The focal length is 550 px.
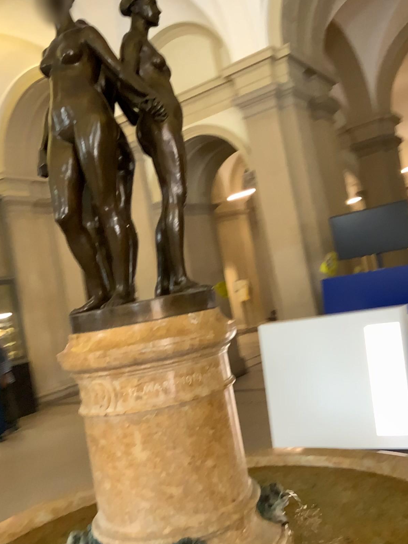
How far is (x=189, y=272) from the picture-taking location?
1761 millimetres

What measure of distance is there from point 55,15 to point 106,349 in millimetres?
977

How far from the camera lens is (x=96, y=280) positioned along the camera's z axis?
5.36ft

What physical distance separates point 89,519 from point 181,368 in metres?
1.22

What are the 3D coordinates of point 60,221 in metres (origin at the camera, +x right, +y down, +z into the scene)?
(-0.41, -0.15, 1.58)

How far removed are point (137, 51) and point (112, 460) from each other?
1.20m

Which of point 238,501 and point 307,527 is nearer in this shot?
point 238,501

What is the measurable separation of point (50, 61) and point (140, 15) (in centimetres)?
35

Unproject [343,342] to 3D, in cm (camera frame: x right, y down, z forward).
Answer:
(119, 60, 470)

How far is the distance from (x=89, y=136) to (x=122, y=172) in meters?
0.29

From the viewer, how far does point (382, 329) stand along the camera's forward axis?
4.49 metres

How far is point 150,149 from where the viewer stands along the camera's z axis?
1632mm

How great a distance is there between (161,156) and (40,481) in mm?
1678

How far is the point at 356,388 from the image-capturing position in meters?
4.70

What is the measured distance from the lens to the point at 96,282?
163 cm

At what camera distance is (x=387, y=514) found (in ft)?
6.11

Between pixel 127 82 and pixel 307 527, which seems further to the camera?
pixel 307 527

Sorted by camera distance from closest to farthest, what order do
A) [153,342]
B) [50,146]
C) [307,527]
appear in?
[153,342] → [50,146] → [307,527]

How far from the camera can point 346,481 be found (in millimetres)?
2112

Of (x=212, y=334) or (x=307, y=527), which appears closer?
(x=212, y=334)

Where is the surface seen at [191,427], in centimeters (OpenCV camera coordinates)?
(-3, 41, 148)

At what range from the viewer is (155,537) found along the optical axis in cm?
145

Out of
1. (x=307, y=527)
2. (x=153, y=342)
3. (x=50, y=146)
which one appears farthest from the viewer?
(x=307, y=527)
